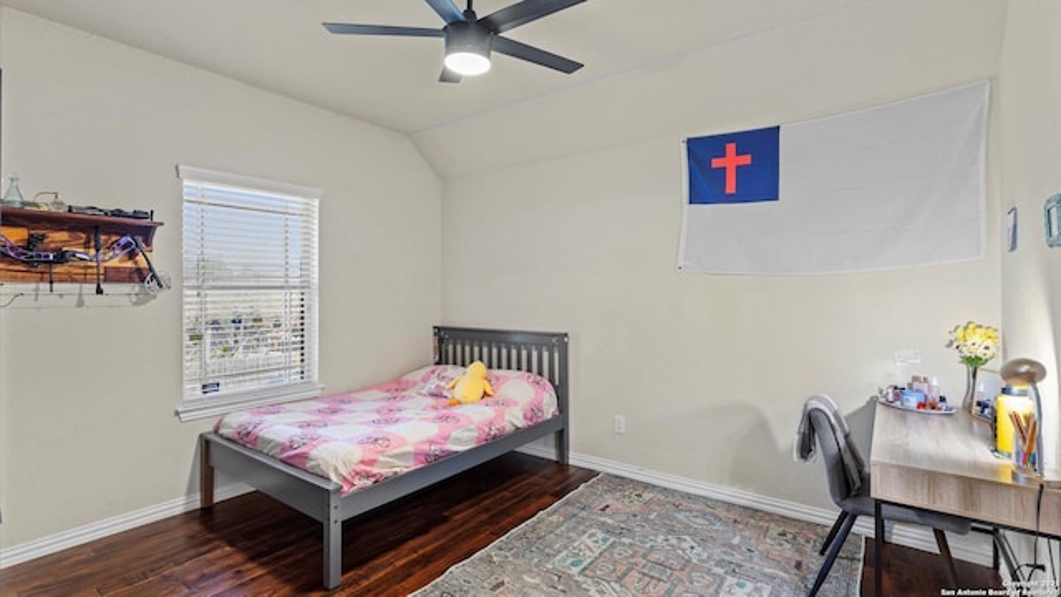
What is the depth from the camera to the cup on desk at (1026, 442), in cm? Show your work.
Opposite edges: (1024, 413), (1025, 471)
Physical span across the view ≈ 16.7 cm
Span in the image = sqrt((1025 - 1024)^2 + (471 - 413)^2) = 58 px
Focal length ≈ 500 px
Depth = focal length * physical span / span in the image = 500 * 16.7 / 58 = 144.0 cm
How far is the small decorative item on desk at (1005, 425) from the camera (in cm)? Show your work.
Opposite edges: (1012, 386), (1012, 455)
Physical span across the view ≈ 22.7 cm
Span in the image = 455 - 386 = 69 px
Depth = focal length * physical span / span in the image = 500 * 22.7 / 69 = 164.5 cm
